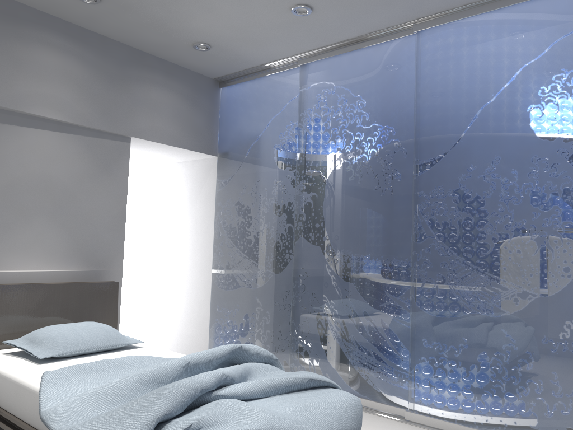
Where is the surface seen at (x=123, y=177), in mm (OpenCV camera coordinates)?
(-1342, -306, 4083)

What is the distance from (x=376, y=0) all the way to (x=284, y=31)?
782mm

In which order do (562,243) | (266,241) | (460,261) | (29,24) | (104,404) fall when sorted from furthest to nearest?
(266,241)
(29,24)
(460,261)
(562,243)
(104,404)

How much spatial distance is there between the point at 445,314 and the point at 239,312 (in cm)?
195

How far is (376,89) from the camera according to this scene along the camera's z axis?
3692 mm

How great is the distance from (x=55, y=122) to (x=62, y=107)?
126 mm

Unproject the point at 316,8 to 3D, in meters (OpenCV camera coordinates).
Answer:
(0.20, -1.40, 3.36)

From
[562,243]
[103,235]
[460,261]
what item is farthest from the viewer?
[103,235]

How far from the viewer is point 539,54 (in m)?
2.95

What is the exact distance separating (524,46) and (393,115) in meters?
0.94

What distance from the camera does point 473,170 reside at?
315 centimetres

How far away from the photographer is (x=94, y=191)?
12.8ft

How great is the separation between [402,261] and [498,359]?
2.81ft

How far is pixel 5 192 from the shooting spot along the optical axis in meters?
3.40

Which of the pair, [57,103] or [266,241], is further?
[266,241]

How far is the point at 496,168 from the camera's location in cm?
306

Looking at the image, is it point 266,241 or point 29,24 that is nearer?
point 29,24

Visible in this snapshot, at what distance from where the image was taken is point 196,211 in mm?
5019

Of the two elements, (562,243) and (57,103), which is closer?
(562,243)

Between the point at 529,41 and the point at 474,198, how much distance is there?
3.26ft

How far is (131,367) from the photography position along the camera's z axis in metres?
2.60

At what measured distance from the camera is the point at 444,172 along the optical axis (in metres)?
3.28

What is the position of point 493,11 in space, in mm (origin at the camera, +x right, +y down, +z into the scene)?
(1312, -1291, 3149)
